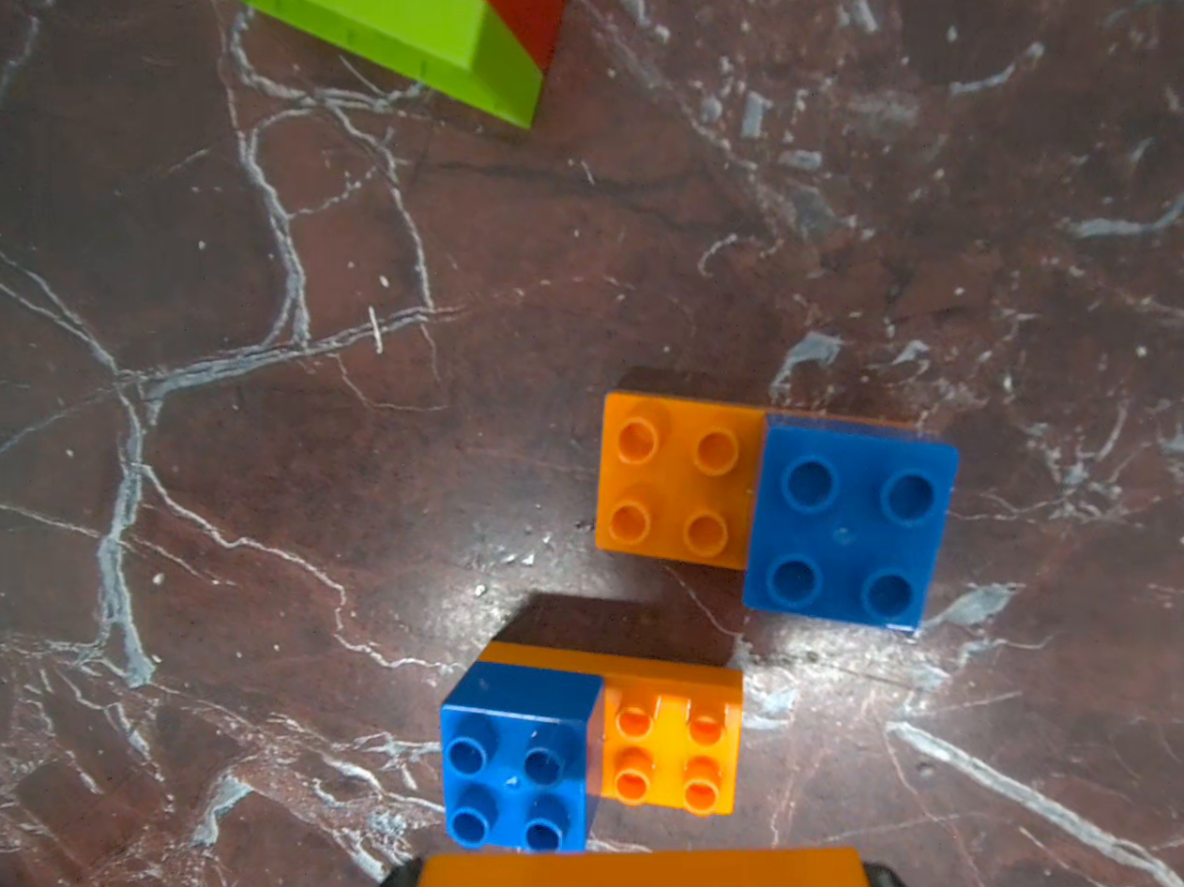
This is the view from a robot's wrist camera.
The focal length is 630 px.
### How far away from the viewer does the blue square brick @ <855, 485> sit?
Somewhere near 10.8cm.

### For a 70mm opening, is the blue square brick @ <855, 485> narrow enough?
yes

